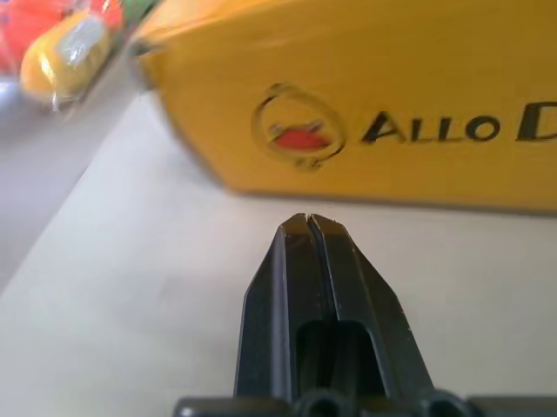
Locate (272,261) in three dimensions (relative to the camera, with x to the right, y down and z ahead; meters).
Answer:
(-0.001, 0.011, 0.073)

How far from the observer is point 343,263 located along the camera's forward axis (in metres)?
0.070

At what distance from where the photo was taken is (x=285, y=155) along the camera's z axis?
0.125 m

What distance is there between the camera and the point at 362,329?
0.194 ft

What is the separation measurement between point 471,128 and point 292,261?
2.59 inches

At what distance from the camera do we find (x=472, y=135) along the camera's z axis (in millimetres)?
96

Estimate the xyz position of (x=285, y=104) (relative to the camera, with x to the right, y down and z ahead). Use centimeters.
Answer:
(0.2, -3.3, 10.8)

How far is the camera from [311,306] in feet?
0.202

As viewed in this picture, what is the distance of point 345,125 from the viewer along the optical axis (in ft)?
0.350

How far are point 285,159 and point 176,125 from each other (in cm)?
4.3

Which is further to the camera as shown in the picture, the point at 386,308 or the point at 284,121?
the point at 284,121

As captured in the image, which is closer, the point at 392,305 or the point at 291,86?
the point at 392,305

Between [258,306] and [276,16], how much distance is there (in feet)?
0.230

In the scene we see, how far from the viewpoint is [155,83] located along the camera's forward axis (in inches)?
4.46

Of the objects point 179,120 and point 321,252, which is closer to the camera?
point 321,252

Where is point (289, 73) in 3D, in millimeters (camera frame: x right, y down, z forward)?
(3, -39, 98)

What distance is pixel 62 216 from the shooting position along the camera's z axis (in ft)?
0.608

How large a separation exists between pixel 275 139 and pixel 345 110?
2.8cm

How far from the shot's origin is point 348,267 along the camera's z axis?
69 millimetres
